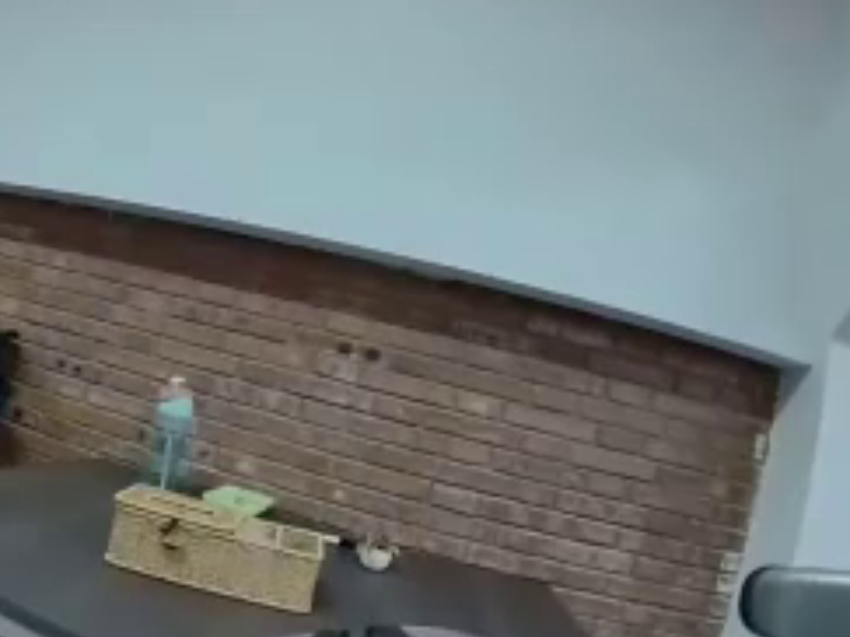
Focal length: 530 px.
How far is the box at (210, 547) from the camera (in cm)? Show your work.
Real size ~ 31.9 cm
Edges: (112, 520), (321, 578)
Apparent size = sqrt((321 - 112)**2 + (578 - 520)**2) = 217 px
Distance = focal length * real size / apparent size = 530 * 31.9 / 217 = 77.9 cm
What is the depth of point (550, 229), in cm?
119.7
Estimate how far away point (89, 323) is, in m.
1.433
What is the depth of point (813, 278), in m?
1.128
